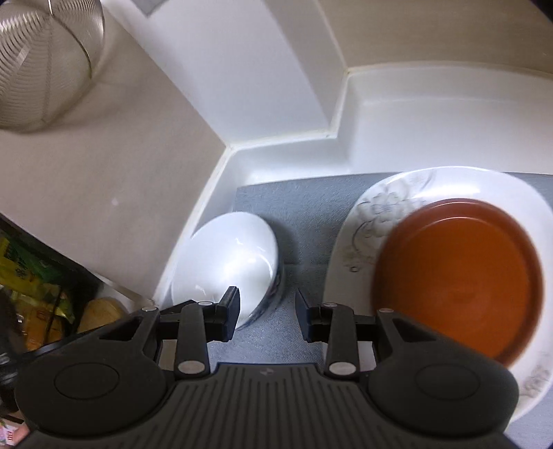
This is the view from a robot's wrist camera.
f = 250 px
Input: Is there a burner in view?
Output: No.
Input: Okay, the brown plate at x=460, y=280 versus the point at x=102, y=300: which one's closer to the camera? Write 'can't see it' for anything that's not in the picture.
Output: brown plate at x=460, y=280
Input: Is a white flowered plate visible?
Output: Yes.
